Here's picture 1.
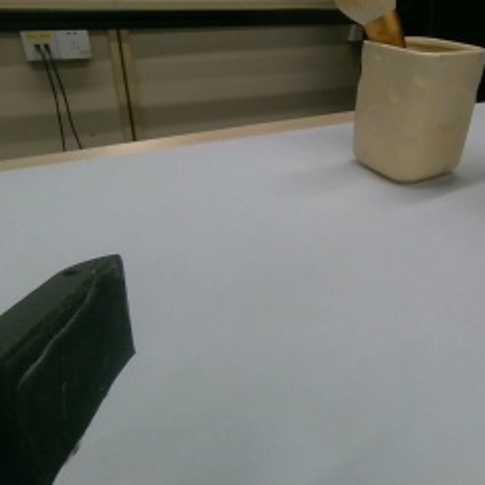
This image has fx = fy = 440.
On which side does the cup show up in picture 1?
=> Right.
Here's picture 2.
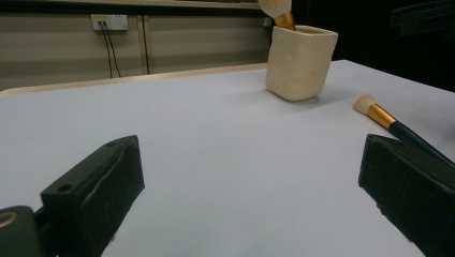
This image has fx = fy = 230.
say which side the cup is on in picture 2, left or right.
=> Right.
